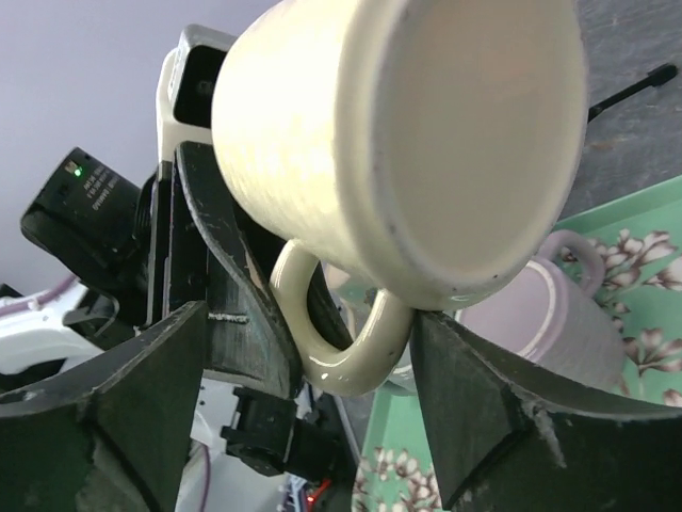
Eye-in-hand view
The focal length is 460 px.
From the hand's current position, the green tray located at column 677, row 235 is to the right.
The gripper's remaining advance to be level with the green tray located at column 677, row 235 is 16 centimetres.
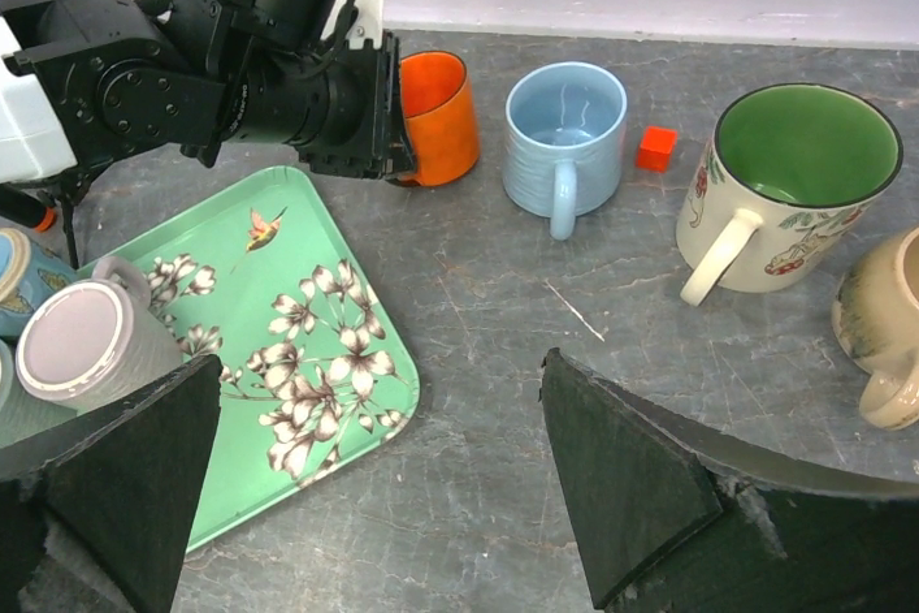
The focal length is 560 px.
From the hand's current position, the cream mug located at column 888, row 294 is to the right.
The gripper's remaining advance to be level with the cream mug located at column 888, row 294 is 13 centimetres.
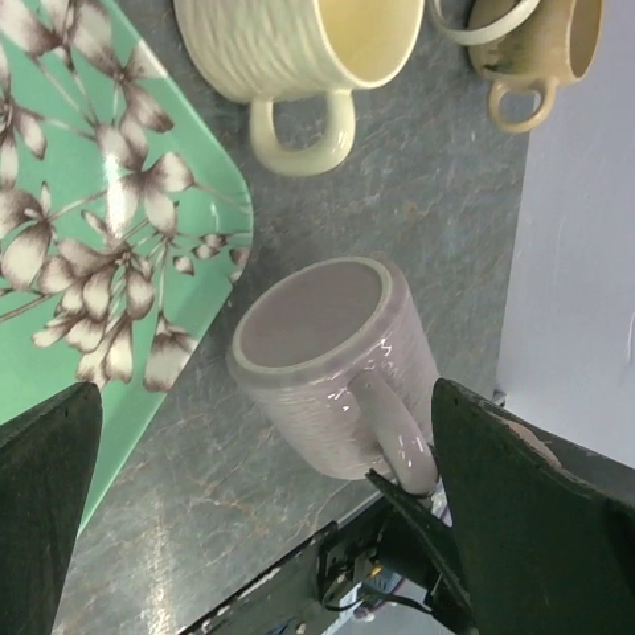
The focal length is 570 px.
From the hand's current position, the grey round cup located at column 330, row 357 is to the right.
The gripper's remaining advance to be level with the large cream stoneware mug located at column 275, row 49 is 17 centimetres.
